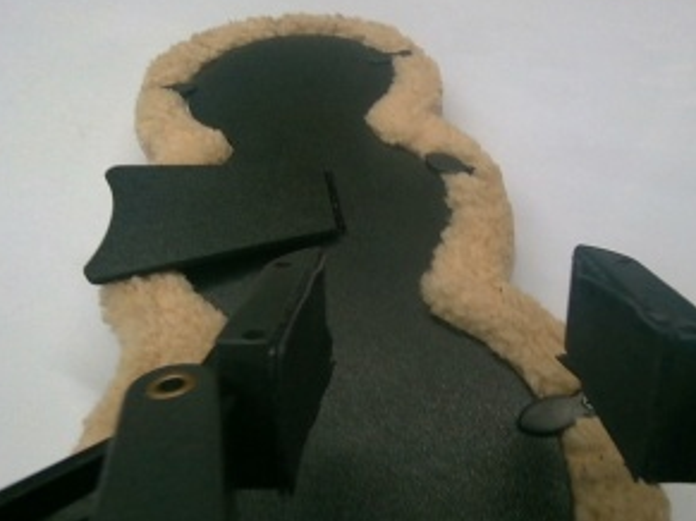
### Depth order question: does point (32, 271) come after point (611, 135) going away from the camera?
Nope.

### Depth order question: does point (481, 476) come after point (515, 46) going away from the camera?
Nope.

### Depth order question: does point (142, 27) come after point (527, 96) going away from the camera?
Yep.

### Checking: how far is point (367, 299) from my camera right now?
Roughly 136 mm.

